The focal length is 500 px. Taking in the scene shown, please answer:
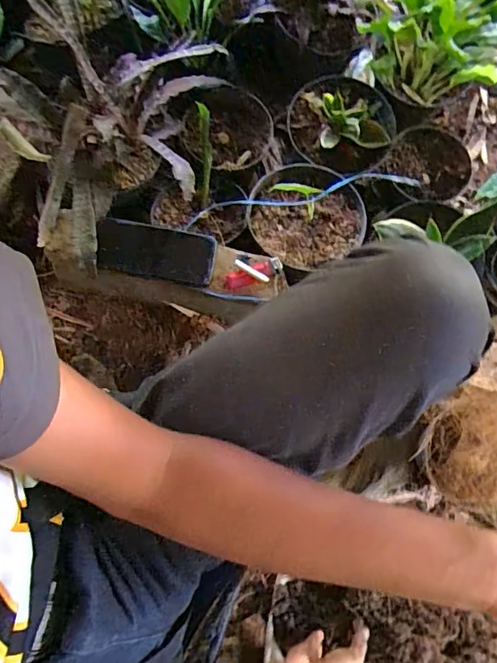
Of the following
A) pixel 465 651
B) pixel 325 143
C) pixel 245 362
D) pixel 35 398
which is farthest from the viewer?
pixel 325 143

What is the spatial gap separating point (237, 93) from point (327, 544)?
28.05 inches

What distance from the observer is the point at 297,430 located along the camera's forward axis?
373 millimetres

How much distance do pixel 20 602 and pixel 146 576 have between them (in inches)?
5.19

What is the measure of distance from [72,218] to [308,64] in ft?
1.640

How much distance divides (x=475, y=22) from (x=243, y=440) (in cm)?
80.5

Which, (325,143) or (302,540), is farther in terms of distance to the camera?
(325,143)

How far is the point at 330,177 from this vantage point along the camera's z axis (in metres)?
0.807

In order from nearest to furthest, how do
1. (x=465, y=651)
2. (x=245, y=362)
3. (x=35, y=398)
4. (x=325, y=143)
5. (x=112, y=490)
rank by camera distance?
(x=35, y=398) < (x=112, y=490) < (x=245, y=362) < (x=465, y=651) < (x=325, y=143)

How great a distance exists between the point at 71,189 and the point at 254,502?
0.544 meters

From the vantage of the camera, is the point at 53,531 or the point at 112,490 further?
the point at 53,531

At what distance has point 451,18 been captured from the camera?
790mm

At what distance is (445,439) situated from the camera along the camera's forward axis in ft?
2.295

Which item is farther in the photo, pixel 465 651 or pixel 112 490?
pixel 465 651

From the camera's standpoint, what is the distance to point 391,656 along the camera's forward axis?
25.61 inches

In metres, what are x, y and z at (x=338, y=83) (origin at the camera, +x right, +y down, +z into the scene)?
(0.152, -0.418, 0.848)

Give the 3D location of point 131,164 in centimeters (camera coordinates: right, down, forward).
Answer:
(-17.7, -25.1, 75.9)

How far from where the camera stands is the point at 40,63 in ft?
2.782

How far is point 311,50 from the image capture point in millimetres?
857

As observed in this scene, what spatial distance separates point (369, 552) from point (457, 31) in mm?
830

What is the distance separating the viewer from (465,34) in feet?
2.623

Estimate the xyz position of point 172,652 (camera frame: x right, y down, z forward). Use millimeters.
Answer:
(-74, 310, 486)

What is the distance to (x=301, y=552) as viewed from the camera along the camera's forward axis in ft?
1.172
